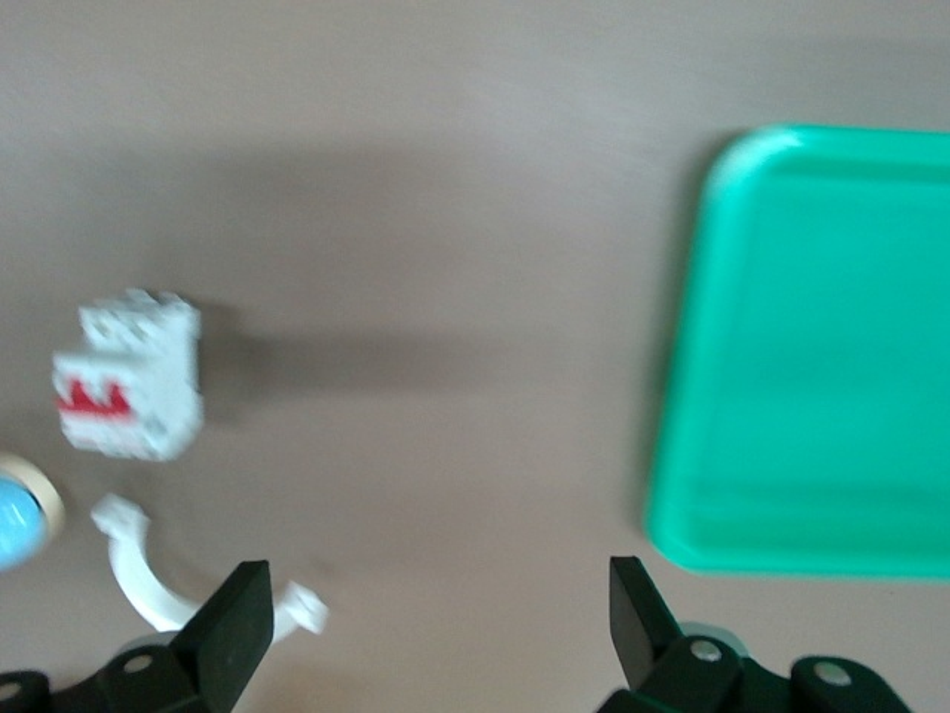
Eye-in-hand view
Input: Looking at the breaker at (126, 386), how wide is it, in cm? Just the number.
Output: 7.1
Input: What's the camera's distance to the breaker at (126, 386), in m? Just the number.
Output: 0.289
